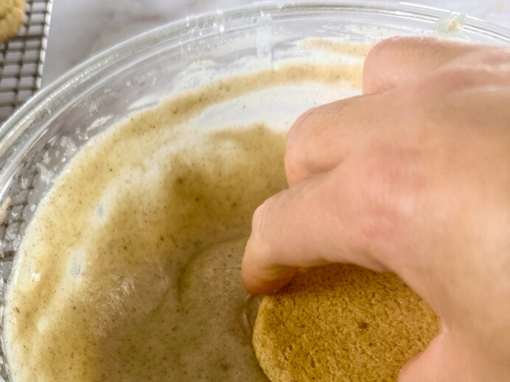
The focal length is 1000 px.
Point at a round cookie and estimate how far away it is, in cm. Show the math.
Pixel: (341, 338)
Opposite edges: (254, 347), (438, 328)
Span in the image = sqrt((438 - 254)^2 + (347 - 328)^2) = 185 px
Actual span: about 5.8 cm
Distance from the camera = focal length * actual span / span in the image = 1000 * 5.8 / 185 = 31.4 cm
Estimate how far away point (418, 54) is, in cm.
29.2
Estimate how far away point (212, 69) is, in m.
0.370
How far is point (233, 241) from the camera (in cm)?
37.4
